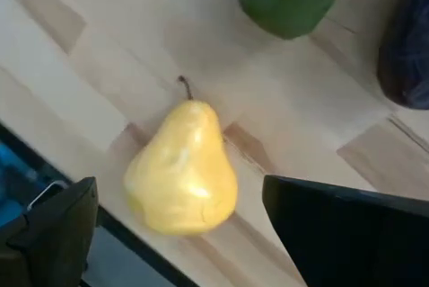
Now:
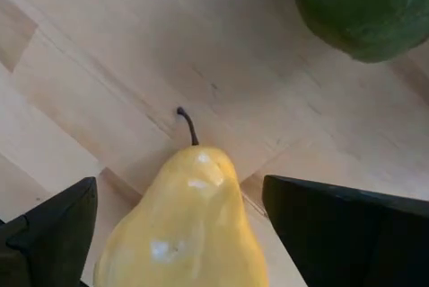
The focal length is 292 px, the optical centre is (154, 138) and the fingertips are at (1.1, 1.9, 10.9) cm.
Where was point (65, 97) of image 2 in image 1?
[104, 72]
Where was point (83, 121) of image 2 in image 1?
[116, 89]
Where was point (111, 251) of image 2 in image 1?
[130, 177]
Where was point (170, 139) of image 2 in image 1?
[174, 98]
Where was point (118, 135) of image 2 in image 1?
[139, 98]
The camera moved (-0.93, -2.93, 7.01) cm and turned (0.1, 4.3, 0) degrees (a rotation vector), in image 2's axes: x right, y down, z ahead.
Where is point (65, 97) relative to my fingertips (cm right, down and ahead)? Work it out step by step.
Match in image 1: (104, 72)
Lens distortion: small
Corrected for the turn = (104, 72) rotated by (-0.1, -4.3, 0) degrees = (81, 71)
Disparity in y = 71 − 97 = -26 px
Pixels from centre = 71 − 138 = -67 px
Depth = (focal length × move down − pixels from centre × move ahead) ÷ disparity = (292 × (-2.93) − (-67) × 7.01) ÷ (-26) = (-855.56 − (-469.67)) ÷ (-26) = -385.89 ÷ (-26) = 14.8 cm
Right of the camera = (x − centre x) × depth ÷ focal length = (65 − 154) × 14.8 ÷ 292 = -4.5 cm
Down from the camera = (y − centre y) × depth ÷ focal length = (97 − 138) × 14.8 ÷ 292 = -2.1 cm
Offset = (right, down, depth) − fingertips = (-4.5, -2.1, 14.8) − (1.1, 1.9, 10.9) = (-5.6, -4.0, 3.9) cm
If I closed now, would that point be between the fingertips? no
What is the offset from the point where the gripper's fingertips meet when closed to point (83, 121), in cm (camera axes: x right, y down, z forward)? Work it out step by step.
Match in image 1: (116, 89)
Lens distortion: small
Corrected for the turn = (116, 89) rotated by (-0.1, -4.3, 0) degrees = (93, 89)
Disparity in y = 89 − 121 = -32 px
Pixels from centre = 89 − 138 = -49 px
Depth = (focal length × move down − pixels from centre × move ahead) ÷ disparity = (292 × (-2.93) − (-49) × 7.01) ÷ (-32) = (-855.56 − (-343.49)) ÷ (-32) = -512.07 ÷ (-32) = 16.0 cm
Right of the camera = (x − centre x) × depth ÷ focal length = (83 − 154) × 16.0 ÷ 292 = -3.9 cm
Down from the camera = (y − centre y) × depth ÷ focal length = (121 − 138) × 16.0 ÷ 292 = -0.9 cm
Offset = (right, down, depth) − fingertips = (-3.9, -0.9, 16.0) − (1.1, 1.9, 10.9) = (-5.0, -2.8, 5.1) cm
If I closed now, would that point be between the fingertips? no
